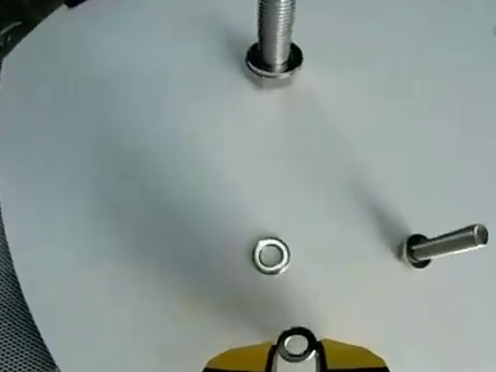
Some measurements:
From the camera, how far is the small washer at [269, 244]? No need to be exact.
14 centimetres

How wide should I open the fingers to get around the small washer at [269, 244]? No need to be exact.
2 centimetres

